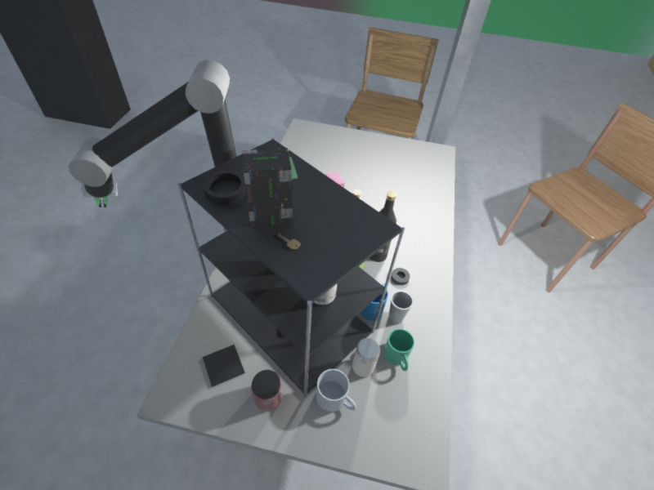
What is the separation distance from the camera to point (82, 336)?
1889 mm

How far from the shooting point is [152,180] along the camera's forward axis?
8.655 ft

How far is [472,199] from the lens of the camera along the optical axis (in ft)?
8.852

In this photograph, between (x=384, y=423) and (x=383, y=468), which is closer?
(x=383, y=468)

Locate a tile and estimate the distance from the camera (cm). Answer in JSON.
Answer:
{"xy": [223, 365], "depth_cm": 116.5}

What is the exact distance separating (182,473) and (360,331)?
95.0cm

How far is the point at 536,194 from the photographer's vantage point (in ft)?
6.787

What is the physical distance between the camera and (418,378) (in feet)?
3.867

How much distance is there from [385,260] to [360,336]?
0.342 meters

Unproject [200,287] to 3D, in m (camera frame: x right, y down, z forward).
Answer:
(-0.672, 0.224, 2.111)

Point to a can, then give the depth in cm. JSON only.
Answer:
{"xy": [365, 357], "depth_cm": 108.3}

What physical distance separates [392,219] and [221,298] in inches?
24.57

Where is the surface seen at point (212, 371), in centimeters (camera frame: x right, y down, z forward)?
(-33.0, 36.8, 115.0)

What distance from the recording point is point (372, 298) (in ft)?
3.471

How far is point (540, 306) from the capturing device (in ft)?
7.064

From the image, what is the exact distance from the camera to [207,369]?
3.785ft

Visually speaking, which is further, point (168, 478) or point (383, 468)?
point (168, 478)

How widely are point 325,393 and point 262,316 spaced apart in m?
0.315

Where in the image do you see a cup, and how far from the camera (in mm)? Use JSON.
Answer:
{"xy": [401, 302], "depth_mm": 1282}

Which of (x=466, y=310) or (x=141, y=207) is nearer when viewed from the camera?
(x=466, y=310)
